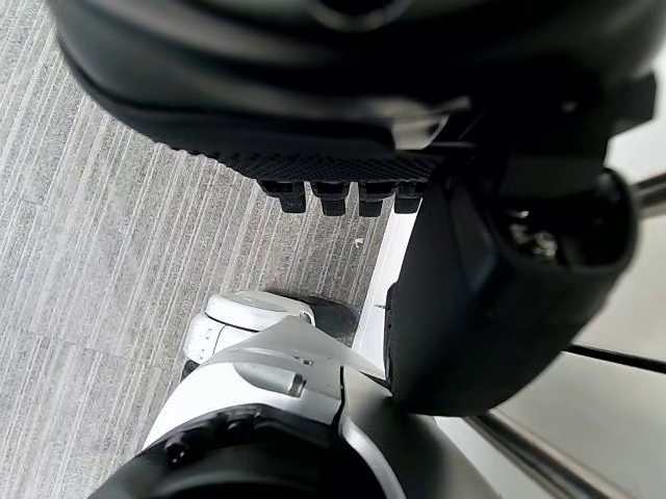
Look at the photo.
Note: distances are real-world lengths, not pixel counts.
- Distance (the spot at (551, 478), the spot at (18, 181)): 0.876 m
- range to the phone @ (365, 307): phone not found
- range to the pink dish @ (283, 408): not visible
- nearest to cam (the spot at (430, 318)|the spot at (643, 388)): the spot at (430, 318)
